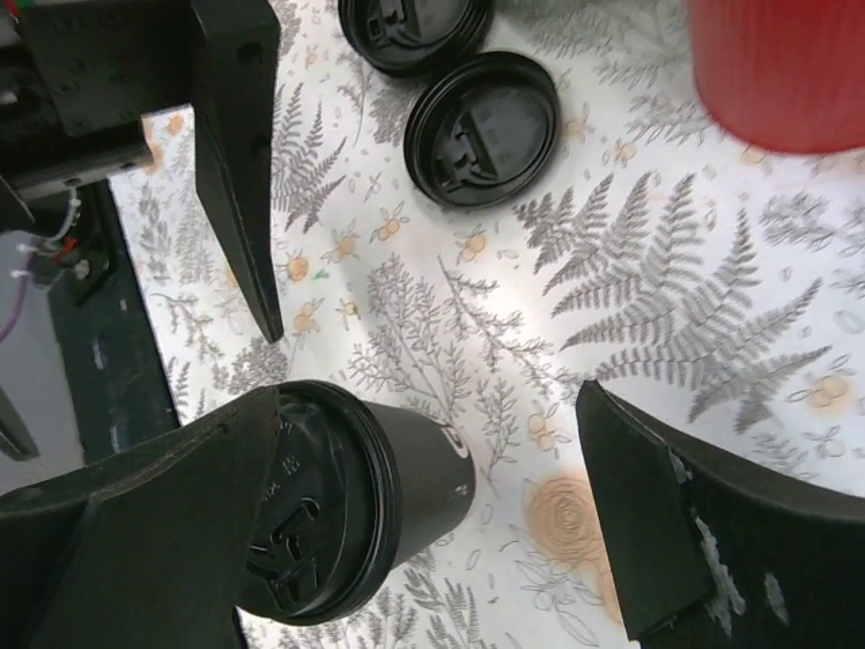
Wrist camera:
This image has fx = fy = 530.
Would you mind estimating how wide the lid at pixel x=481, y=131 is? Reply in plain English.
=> The lid at pixel x=481, y=131 is approximately 90 mm in width.
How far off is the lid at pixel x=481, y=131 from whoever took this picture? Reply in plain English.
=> The z-distance from the camera to the lid at pixel x=481, y=131 is 304 mm.
